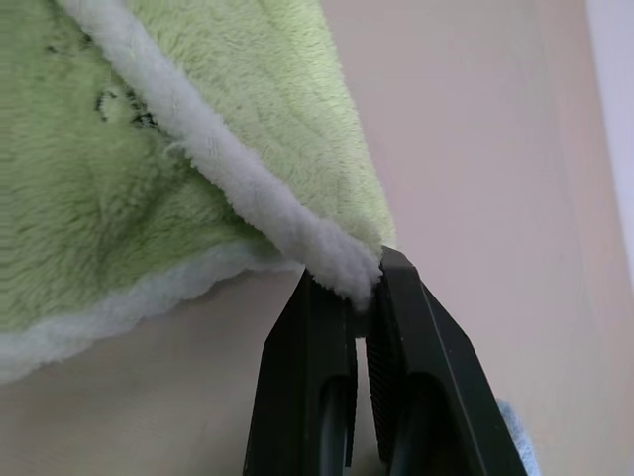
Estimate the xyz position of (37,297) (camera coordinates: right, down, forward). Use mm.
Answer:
(-44, 10, 62)

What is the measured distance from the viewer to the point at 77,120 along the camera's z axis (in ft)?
0.215

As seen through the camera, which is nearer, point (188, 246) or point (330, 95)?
point (188, 246)

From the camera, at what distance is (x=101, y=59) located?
6.7cm

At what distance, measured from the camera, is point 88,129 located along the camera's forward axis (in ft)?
0.216

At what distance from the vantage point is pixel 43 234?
0.061m

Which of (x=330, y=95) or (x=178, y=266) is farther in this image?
(x=330, y=95)

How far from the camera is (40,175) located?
0.062 m

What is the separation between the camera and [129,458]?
83 mm

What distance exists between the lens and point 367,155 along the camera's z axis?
125mm

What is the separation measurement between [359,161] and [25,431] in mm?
98

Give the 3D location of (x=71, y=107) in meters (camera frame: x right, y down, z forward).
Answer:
(-0.041, -0.022, 0.066)

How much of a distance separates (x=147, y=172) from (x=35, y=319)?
30mm

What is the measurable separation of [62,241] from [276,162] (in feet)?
0.129

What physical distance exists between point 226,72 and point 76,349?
0.060 metres

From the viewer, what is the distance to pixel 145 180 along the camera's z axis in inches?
2.64

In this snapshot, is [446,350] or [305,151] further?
[305,151]

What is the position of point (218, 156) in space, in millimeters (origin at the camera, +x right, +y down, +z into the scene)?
(-16, -14, 67)

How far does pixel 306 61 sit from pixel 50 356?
0.091 m

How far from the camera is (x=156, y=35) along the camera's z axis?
0.225ft

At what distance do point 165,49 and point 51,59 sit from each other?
0.019 m
